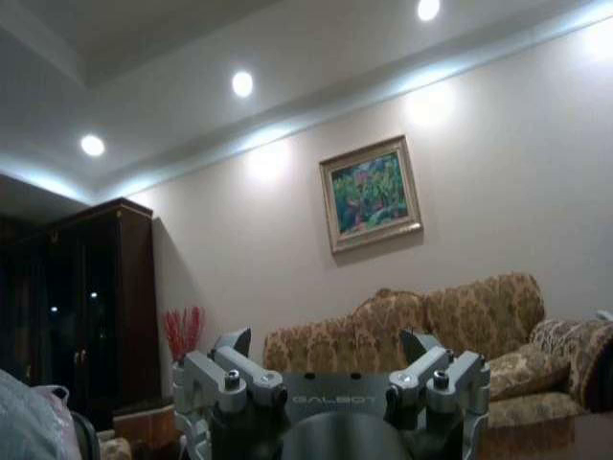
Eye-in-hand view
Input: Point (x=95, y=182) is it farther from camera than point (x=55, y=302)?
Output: Yes.
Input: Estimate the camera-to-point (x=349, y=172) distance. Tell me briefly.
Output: Maybe 2.85 m.
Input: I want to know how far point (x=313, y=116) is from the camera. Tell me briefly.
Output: Estimated at 3.01 m.
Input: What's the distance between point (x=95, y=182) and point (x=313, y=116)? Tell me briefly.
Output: Estimated: 2.52 m.
